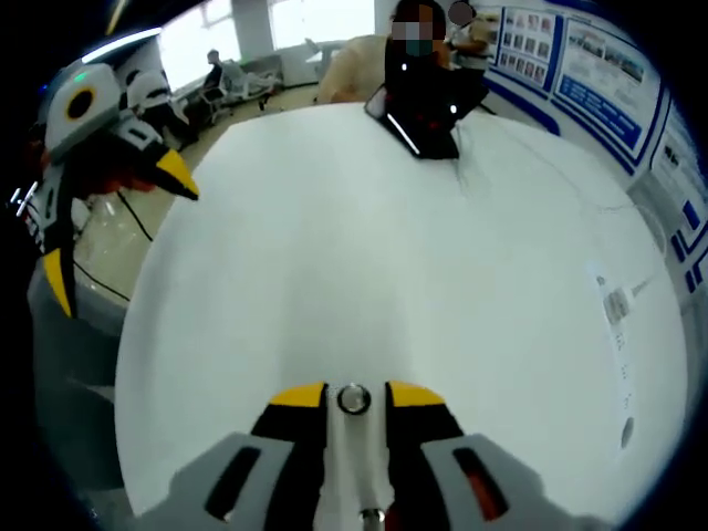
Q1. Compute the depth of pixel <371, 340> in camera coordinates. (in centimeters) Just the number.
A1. 16.2

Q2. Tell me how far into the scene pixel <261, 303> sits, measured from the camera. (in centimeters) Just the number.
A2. 17.9

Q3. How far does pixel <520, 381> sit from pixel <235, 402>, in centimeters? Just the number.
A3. 22.0

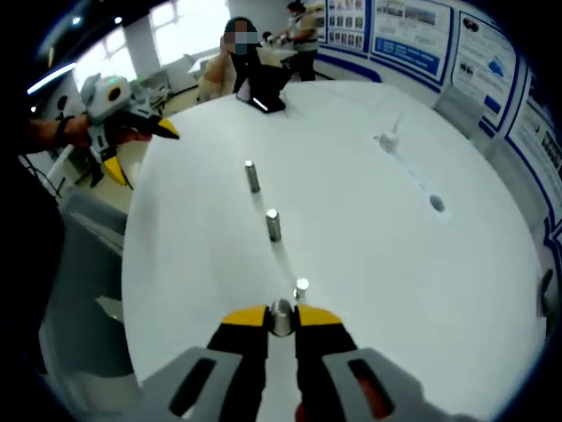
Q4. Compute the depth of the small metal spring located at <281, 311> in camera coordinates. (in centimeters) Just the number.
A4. 10.7

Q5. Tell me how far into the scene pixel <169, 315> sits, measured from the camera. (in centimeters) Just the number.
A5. 19.0

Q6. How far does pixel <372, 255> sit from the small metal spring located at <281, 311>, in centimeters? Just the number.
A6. 17.4

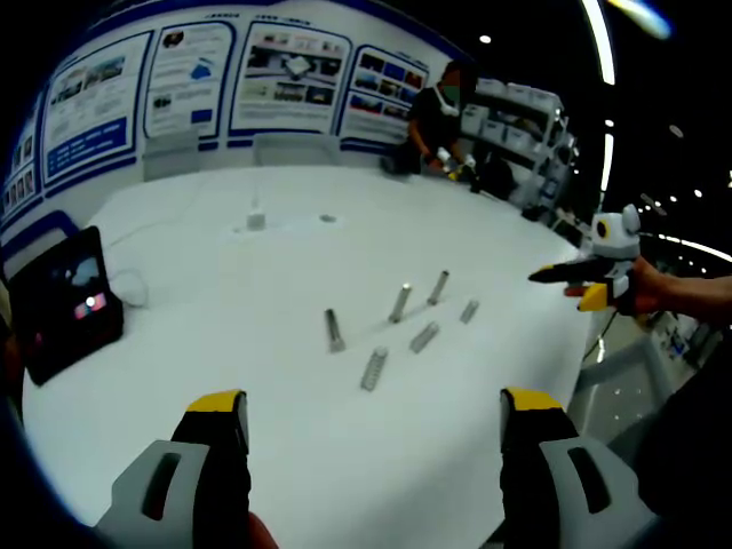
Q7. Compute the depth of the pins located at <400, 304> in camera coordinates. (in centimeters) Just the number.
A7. 30.4

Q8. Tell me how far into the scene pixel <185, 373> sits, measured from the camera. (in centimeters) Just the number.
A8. 18.4

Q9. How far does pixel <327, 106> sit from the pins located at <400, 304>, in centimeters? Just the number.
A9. 219.4

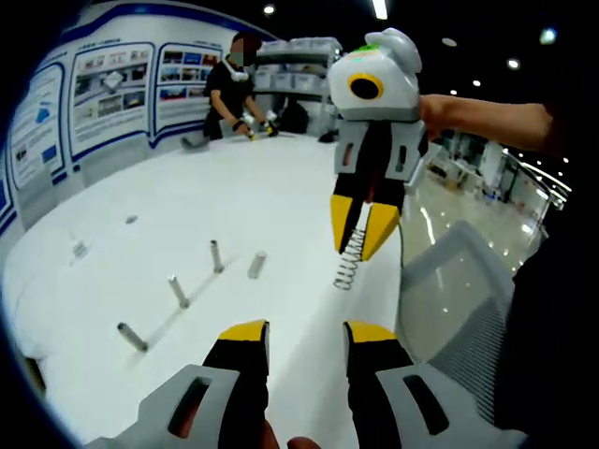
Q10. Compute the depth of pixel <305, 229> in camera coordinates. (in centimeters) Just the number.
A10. 42.6

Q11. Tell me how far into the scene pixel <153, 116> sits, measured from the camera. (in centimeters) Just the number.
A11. 139.8

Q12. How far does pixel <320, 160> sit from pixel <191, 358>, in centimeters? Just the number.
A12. 95.8

